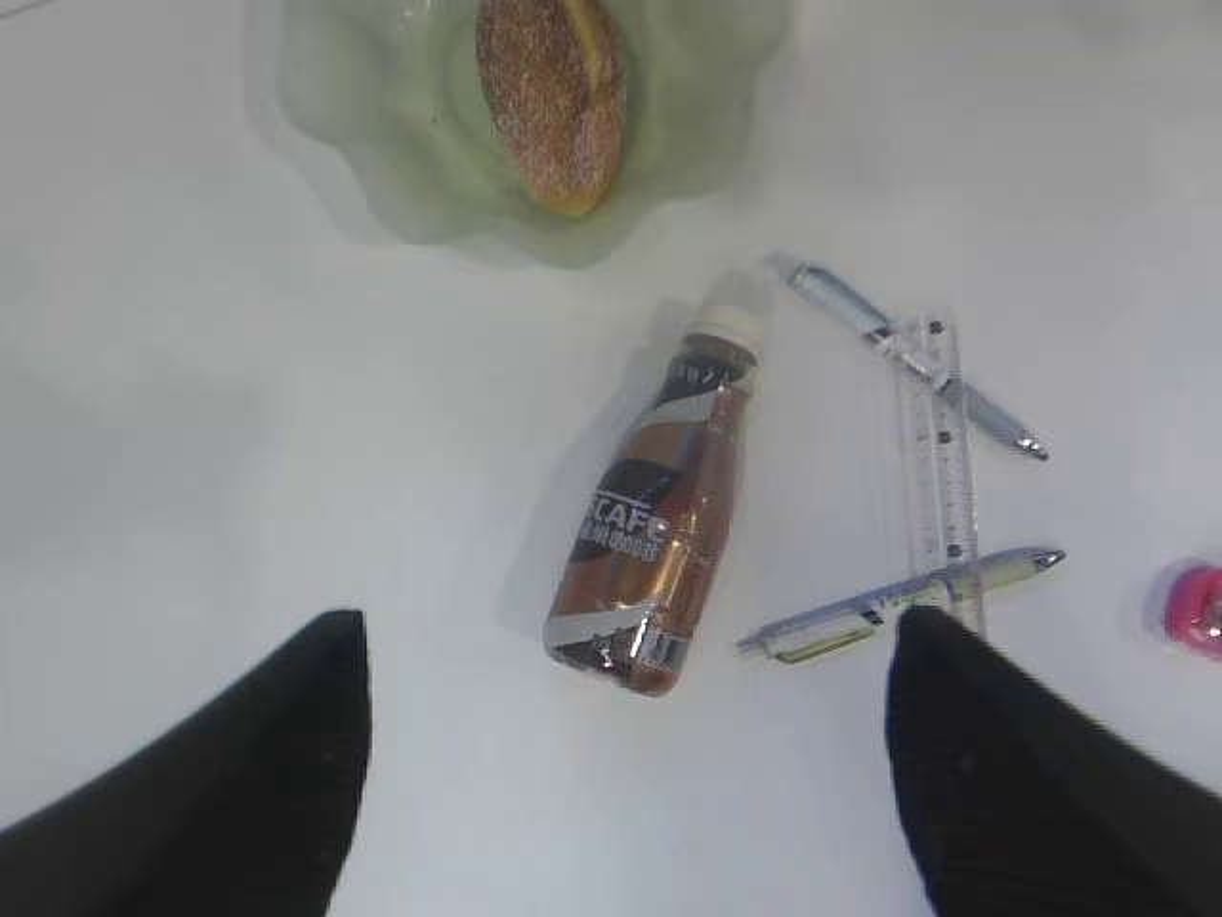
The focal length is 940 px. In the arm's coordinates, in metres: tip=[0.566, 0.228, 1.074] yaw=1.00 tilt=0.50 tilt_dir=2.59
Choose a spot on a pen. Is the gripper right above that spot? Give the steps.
Pen: pixel (799, 639)
Going straight down, the gripper lands at: (625, 591)
Gap right in the image ≈ 0.076 m
Gap up in the image ≈ -0.022 m
Image right, in the arm's axes = (cos(yaw), sin(yaw)) = (cos(1.00), sin(1.00)) = (0.540, 0.841)
Image up, in the arm's axes = (-sin(yaw), cos(yaw)) = (-0.841, 0.540)
Move = gap right · image right + gap up · image up = 0.076 · (0.540, 0.841) + (-0.022) · (-0.841, 0.540) = (0.060, 0.052) m
Goal = tip + move = (0.566, 0.228) + (0.060, 0.052) = (0.626, 0.280) m
Length of the move = √(0.060² + 0.052²) = 0.079 m
Lined up (within 0.02 m)? 0.079 ≥ 0.02, so no
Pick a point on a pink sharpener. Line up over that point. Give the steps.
Pink sharpener: pixel (1194, 606)
Going straight down, the gripper lands at: (625, 591)
Gap right in the image ≈ 0.242 m
Gap up in the image ≈ -0.005 m
Image right, in the arm's axes = (cos(yaw), sin(yaw)) = (cos(1.00), sin(1.00)) = (0.540, 0.841)
Image up, in the arm's axes = (-sin(yaw), cos(yaw)) = (-0.841, 0.540)
Move = gap right · image right + gap up · image up = 0.242 · (0.540, 0.841) + (-0.005) · (-0.841, 0.540) = (0.135, 0.201) m
Goal = tip + move = (0.566, 0.228) + (0.135, 0.201) = (0.701, 0.429) m
Length of the move = √(0.135² + 0.201²) = 0.242 m
Lined up already (within 0.02 m)? 0.242 ≥ 0.02, so no
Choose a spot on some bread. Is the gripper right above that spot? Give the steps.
Bread: pixel (548, 62)
Going straight down, the gripper lands at: (625, 591)
Gap right in the image ≈ -0.032 m
Gap up in the image ≈ 0.213 m
Image right, in the arm's axes = (cos(yaw), sin(yaw)) = (cos(1.00), sin(1.00)) = (0.540, 0.841)
Image up, in the arm's axes = (-sin(yaw), cos(yaw)) = (-0.841, 0.540)
Move = gap right · image right + gap up · image up = -0.032 · (0.540, 0.841) + 0.213 · (-0.841, 0.540) = (-0.196, 0.088) m
Goal = tip + move = (0.566, 0.228) + (-0.196, 0.088) = (0.370, 0.316) m
Length of the move = √((-0.196)² + 0.088²) = 0.215 m
Lined up (within 0.02 m)? 0.215 ≥ 0.02, so no
